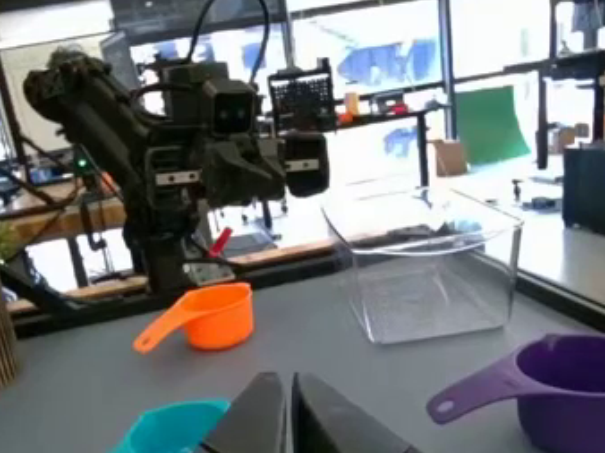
Question: So is the purple plastic measuring cup seen at 600,403 left of the fingers, or right of them?
Answer: right

Question: From the fingertips, how far forward (along the gripper axis) is the purple plastic measuring cup seen at 600,403? Roughly is fine.
Answer: approx. 8 in

